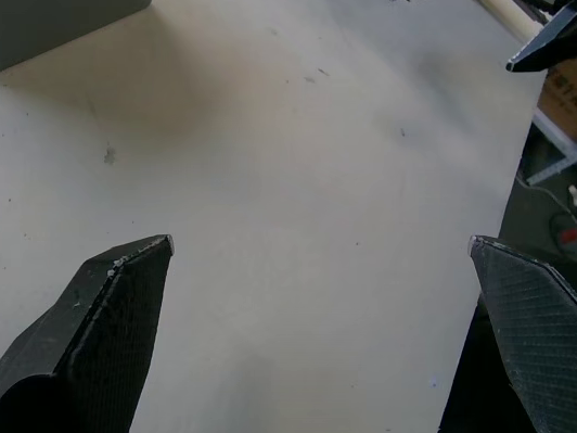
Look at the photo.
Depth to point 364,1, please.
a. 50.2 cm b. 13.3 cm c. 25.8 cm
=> c
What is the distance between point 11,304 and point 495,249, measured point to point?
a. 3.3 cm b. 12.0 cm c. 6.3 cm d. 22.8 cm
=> b
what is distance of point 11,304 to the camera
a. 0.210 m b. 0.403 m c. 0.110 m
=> c
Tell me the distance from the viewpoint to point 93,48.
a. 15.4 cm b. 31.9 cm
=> a
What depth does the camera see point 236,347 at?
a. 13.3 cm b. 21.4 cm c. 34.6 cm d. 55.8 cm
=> a
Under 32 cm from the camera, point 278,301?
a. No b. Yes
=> b
